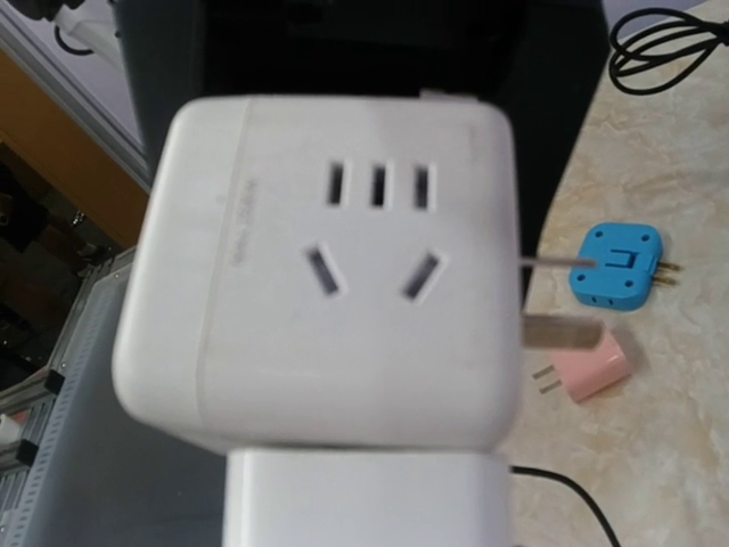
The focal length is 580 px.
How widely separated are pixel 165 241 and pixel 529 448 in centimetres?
32.5

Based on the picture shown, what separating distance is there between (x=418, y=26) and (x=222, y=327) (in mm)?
77

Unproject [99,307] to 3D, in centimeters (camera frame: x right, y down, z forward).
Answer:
(-40.2, 5.2, 85.6)

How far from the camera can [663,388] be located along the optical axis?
32.8 cm

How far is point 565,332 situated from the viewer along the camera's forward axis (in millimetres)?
96

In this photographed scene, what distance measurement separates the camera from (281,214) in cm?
8.4

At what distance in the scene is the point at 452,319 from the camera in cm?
7.6

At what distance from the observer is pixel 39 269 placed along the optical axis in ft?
11.551

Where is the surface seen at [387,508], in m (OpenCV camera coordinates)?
(0.004, 0.030, 0.071)

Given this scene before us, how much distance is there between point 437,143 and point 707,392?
0.308m

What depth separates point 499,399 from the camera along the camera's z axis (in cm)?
7.3

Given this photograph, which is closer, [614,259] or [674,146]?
[614,259]

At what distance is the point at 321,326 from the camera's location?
0.077m

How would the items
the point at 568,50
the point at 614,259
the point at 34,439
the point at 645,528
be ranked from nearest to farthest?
the point at 568,50 < the point at 645,528 < the point at 614,259 < the point at 34,439

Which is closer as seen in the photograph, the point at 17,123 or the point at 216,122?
the point at 216,122

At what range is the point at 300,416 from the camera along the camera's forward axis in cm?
7.4

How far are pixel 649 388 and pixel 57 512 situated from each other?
1.992 feet

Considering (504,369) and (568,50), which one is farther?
(568,50)

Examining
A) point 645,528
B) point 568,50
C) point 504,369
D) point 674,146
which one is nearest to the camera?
point 504,369

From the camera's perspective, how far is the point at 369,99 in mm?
91

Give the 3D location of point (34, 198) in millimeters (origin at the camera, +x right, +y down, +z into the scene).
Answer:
(-2087, -483, 3436)

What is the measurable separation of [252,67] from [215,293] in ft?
0.196

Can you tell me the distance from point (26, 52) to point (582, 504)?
0.742 metres
